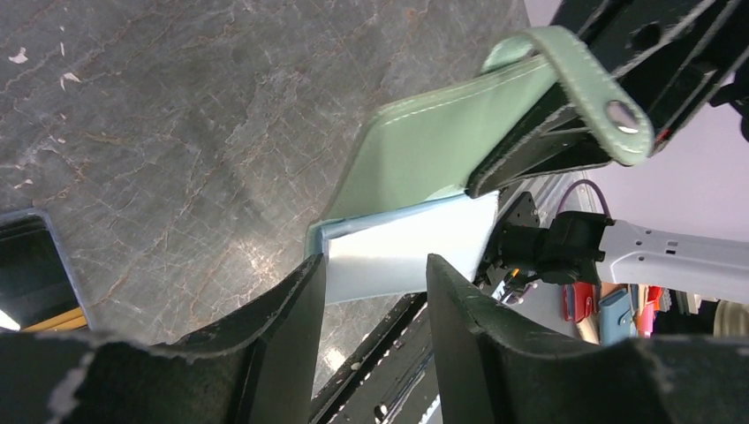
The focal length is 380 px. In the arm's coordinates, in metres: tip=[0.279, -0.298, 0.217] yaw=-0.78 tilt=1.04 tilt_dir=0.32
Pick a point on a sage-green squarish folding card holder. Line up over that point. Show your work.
Sage-green squarish folding card holder: at (430, 134)
Going straight down, the gripper lands at: (358, 257)
Error right in the picture ≈ -0.006 m (measured in the arm's xy plane; from this camera angle, the point appears right of the landing spot)
Error up in the picture ≈ 0.042 m
Picture right, in the arm's axes = (cos(yaw), sin(yaw)) = (cos(-0.78), sin(-0.78)) = (0.711, -0.703)
Picture up, in the arm's axes = (-sin(yaw), cos(yaw)) = (0.703, 0.711)
Move = error right × picture right + error up × picture up = -0.006 × (0.711, -0.703) + 0.042 × (0.703, 0.711) = (0.025, 0.034) m
New position = tip + move = (0.279, -0.298) + (0.025, 0.034) = (0.304, -0.264) m
Length of the move = √(0.025² + 0.034²) = 0.042 m
Already lined up (within 0.02 m)? 0.042 ≥ 0.02, so no
